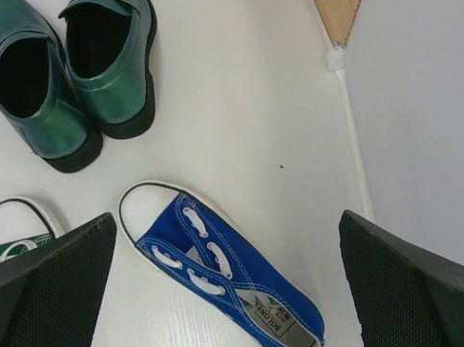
Q: Because of the green white-toed sneaker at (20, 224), which side of the frame is the safe lane, right or left?
A: right
Q: Suppose the shoe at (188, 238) gets carried past the green white-toed sneaker to its far side. Would it go right or left across the image?
A: left
